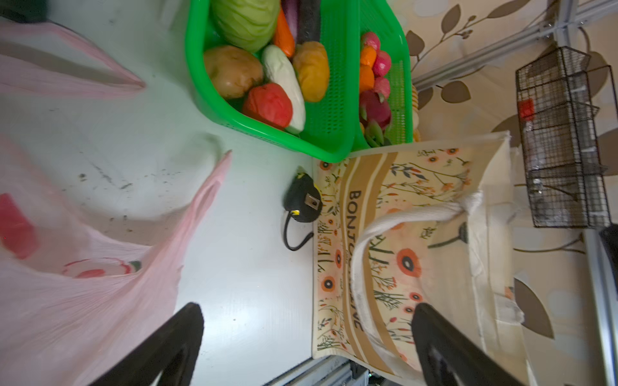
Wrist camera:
Q1. Measured only along the gripper's pointing direction, how far away from the fingertips is the green basket at (327, 138), in millimeters? Number only.
A1. 324

Q2. Should the end effector go left or right so it's aligned with the green basket at (327, 138)?
A2. right

